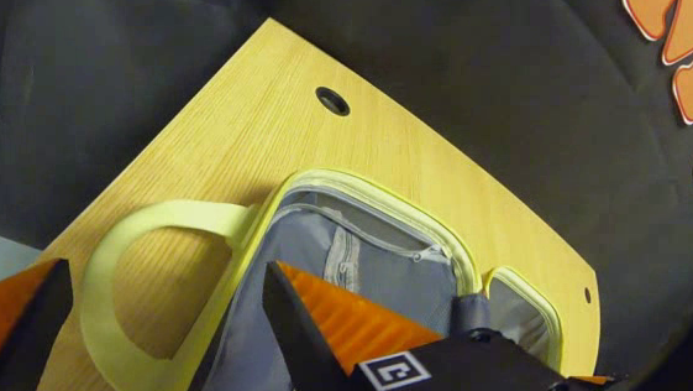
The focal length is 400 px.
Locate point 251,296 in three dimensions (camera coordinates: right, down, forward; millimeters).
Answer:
(-45, 62, 200)

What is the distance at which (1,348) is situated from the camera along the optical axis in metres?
0.064

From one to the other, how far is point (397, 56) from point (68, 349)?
60.1 centimetres

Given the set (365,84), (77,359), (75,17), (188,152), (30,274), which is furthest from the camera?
(365,84)

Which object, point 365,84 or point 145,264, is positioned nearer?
point 145,264

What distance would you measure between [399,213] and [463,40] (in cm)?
38.0

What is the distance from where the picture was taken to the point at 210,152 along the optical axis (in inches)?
11.50

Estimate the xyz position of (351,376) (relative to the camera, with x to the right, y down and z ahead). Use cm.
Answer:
(0.7, 5.3, 9.3)

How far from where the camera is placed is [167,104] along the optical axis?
1.857ft

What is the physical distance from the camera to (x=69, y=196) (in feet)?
2.031

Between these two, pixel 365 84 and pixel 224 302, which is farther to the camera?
pixel 365 84

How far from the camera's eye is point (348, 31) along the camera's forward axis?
57.4 cm

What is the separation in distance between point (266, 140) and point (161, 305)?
20.8 centimetres

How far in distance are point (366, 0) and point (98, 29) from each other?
16.28 inches

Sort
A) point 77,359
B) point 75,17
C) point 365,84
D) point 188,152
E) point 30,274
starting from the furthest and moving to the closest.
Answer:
point 365,84, point 75,17, point 188,152, point 77,359, point 30,274

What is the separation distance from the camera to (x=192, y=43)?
51.7 cm

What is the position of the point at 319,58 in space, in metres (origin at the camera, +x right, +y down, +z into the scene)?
(-0.033, -0.226, 0.551)

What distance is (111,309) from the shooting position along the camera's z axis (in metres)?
0.164

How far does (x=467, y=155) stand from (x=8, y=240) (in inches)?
39.54

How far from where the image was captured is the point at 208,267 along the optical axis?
0.223m

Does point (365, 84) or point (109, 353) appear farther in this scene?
point (365, 84)

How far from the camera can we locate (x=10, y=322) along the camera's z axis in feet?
0.246

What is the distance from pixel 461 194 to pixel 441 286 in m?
0.279
